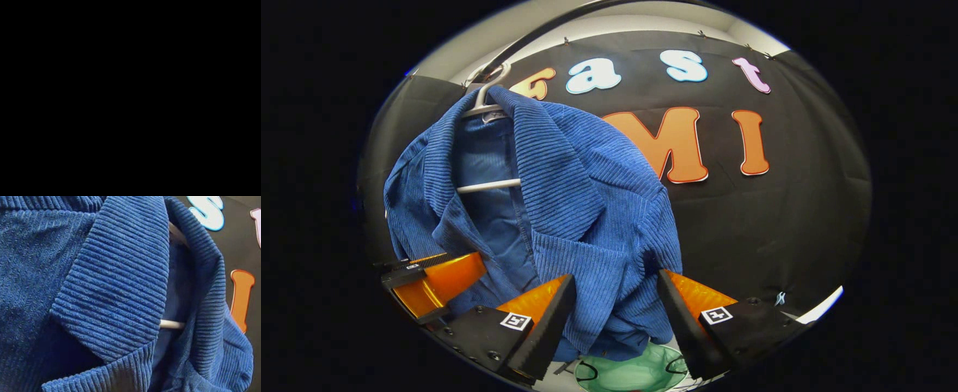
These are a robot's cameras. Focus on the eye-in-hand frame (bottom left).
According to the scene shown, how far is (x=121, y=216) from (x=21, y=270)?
6.4cm

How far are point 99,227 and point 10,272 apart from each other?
5.2 cm

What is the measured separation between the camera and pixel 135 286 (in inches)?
4.15

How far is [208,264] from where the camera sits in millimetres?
175

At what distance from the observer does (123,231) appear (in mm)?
107

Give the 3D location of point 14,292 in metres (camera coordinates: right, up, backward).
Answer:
(-0.052, 0.002, -0.083)

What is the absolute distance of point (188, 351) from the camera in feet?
0.59

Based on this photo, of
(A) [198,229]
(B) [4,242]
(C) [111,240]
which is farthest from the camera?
(A) [198,229]

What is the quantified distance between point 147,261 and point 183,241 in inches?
3.42

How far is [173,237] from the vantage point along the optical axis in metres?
0.18

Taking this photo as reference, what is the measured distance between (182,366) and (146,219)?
5.56 inches

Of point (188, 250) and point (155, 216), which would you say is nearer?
point (155, 216)

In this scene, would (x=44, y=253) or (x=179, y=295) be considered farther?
(x=179, y=295)

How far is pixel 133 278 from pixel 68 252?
36 millimetres

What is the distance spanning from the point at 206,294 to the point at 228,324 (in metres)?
0.06

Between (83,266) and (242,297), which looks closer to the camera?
(83,266)

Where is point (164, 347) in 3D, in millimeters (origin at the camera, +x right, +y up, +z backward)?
(33, -54, -183)

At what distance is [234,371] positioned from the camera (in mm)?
199

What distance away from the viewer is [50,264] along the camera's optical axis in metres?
0.09

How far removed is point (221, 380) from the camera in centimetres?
19.5

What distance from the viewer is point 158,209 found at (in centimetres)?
12.6

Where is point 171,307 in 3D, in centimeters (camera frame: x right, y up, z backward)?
(3.8, -1.3, -18.5)

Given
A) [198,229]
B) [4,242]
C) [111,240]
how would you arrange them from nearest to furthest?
[4,242] → [111,240] → [198,229]
